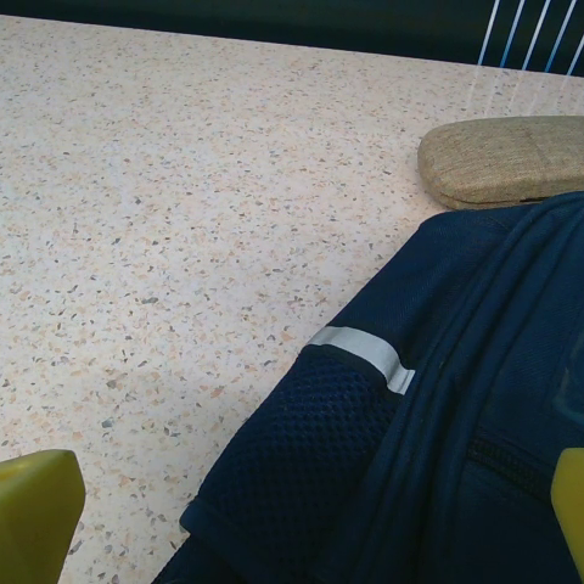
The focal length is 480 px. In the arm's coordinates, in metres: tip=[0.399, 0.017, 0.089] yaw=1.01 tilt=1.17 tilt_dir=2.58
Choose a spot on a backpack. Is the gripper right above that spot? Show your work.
Backpack: at (347, 459)
Where the gripper would land: (313, 531)
Gap right in the picture ≈ 0.010 m
Gap up in the picture ≈ 0.019 m
Picture right, in the arm's axes = (cos(yaw), sin(yaw)) = (cos(1.01), sin(1.01)) = (0.532, 0.847)
Picture up, in the arm's axes = (-sin(yaw), cos(yaw)) = (-0.847, 0.532)
Move = gap right * picture right + gap up * picture up = 0.010 * (0.532, 0.847) + 0.019 * (-0.847, 0.532) = (-0.011, 0.019) m
New position = tip + move = (0.399, 0.017) + (-0.011, 0.019) = (0.388, 0.036) m
Length of the move = sqrt((-0.011)^2 + 0.019^2) = 0.022 m
Lined up (within 0.02 m)? 0.022 >= 0.02, so no
